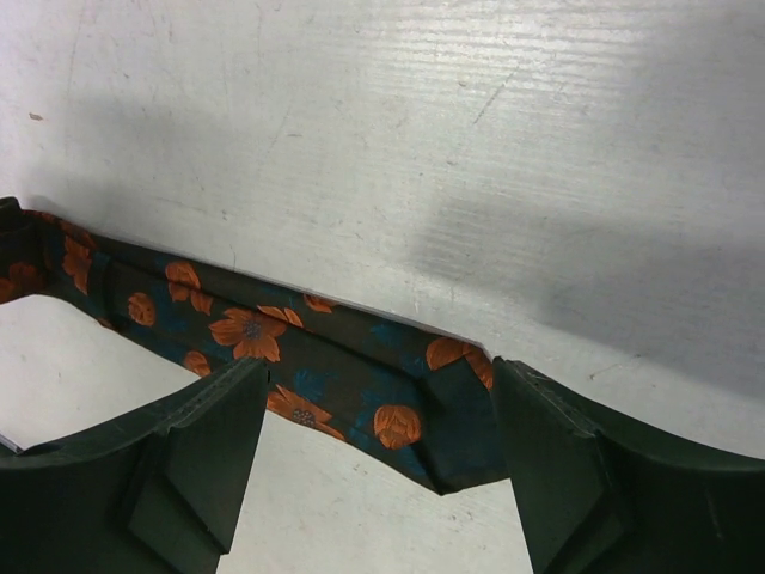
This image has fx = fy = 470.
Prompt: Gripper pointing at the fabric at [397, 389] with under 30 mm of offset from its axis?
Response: No

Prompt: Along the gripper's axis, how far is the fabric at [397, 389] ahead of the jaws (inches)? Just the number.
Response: 0.5

